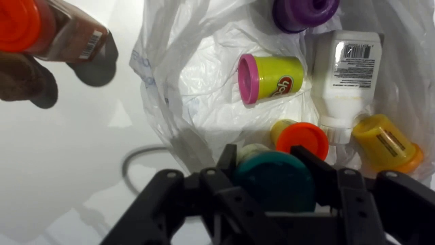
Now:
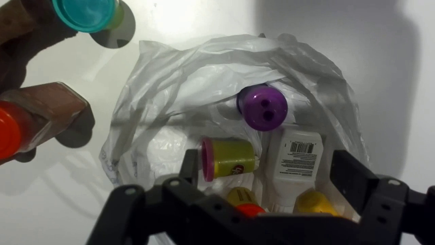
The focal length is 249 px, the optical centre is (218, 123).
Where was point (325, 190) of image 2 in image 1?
[386, 109]
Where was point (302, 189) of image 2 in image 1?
[361, 105]
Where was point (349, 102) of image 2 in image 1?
out of view
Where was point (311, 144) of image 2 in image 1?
[367, 46]
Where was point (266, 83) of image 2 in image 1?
out of view
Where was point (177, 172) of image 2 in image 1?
[213, 105]
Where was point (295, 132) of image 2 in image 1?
[347, 34]
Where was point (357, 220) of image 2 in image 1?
[428, 138]
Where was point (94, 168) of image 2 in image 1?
[121, 110]
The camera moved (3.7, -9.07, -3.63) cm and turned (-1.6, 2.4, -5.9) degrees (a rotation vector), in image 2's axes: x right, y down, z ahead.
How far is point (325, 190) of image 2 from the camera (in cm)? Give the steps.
Same point in image 1: (386, 109)
Lens distortion: small
Without the rotation = (386, 109) rotated by (1.6, -2.4, 5.9) degrees = (372, 119)
Disparity in y = 119 − 190 = -71 px
Pixels from centre = 119 − 123 = -4 px
Depth = (focal length × move down − pixels from centre × move ahead) / disparity = (249 × (-9.07) − (-4) × (-3.63)) / (-71) = (-2258.43 − 14.52) / (-71) = -2272.95 / (-71) = 32.0 cm
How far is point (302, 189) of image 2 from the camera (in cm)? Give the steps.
Same point in image 1: (361, 105)
Lens distortion: small
Without the rotation = (361, 105) rotated by (1.6, -2.4, 5.9) degrees = (349, 112)
Disparity in y = 112 − 189 = -77 px
Pixels from centre = 112 − 123 = -11 px
Depth = (focal length × move down − pixels from centre × move ahead) / disparity = (249 × (-9.07) − (-11) × (-3.63)) / (-77) = (-2258.43 − 39.93) / (-77) = -2298.36 / (-77) = 29.8 cm
